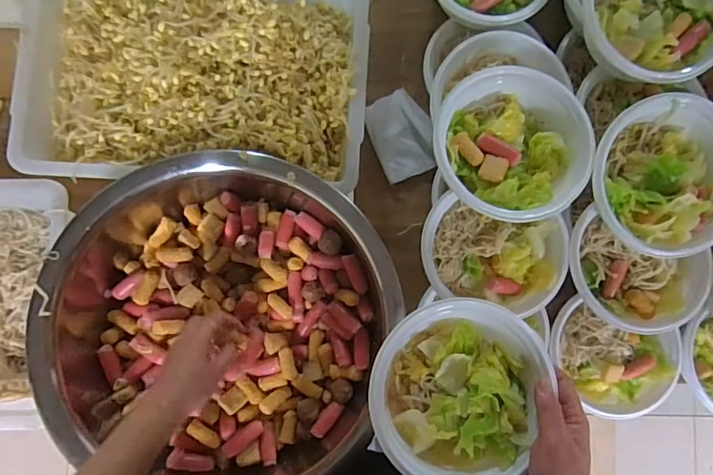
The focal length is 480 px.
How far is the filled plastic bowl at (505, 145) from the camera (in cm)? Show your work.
Opposite edges: (433, 145), (595, 145)
Actual span ≈ 17.0 cm
Span in pixels = 595 − 433 = 162 px
Distance = focal length × actual span ÷ span in pixels = 480 × 17.0 ÷ 162 = 50.4 cm
